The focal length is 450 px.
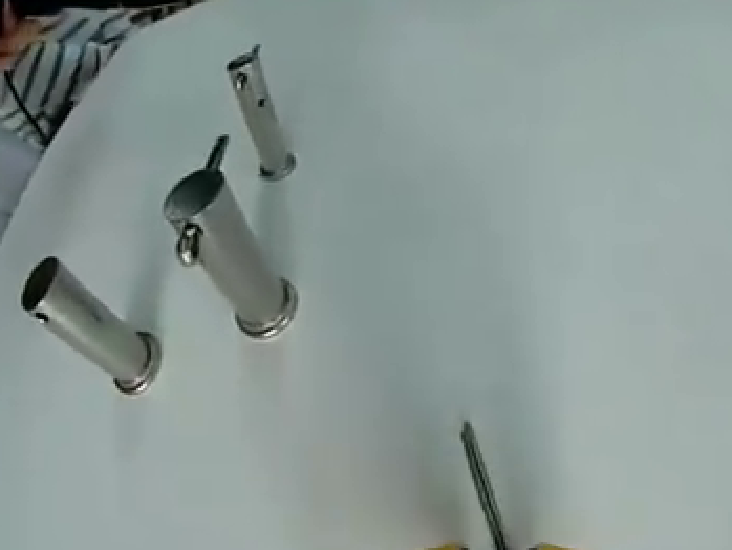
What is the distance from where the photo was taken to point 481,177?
0.633ft

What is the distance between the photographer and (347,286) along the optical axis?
170mm

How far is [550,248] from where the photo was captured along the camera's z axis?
166 millimetres

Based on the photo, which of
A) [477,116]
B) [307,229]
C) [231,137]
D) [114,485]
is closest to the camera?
[114,485]

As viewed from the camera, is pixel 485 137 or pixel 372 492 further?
pixel 485 137

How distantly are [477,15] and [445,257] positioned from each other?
24.1 centimetres

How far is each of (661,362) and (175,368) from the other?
18.6 cm

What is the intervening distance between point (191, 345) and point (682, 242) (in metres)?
0.212

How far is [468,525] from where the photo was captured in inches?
4.53

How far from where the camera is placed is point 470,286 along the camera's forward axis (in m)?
0.161

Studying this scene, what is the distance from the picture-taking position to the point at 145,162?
25.2 cm

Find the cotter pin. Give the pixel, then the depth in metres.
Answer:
(485, 488), 0.120 metres

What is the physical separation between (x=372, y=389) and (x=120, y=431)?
0.108m

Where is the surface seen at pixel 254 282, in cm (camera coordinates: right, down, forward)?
(-3.7, 0.1, 14.5)

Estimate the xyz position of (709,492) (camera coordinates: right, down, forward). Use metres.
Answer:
(0.112, 0.070, 0.101)

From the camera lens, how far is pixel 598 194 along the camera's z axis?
7.04 inches

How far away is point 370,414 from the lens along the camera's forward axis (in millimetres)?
141

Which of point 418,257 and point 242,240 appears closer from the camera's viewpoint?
point 242,240
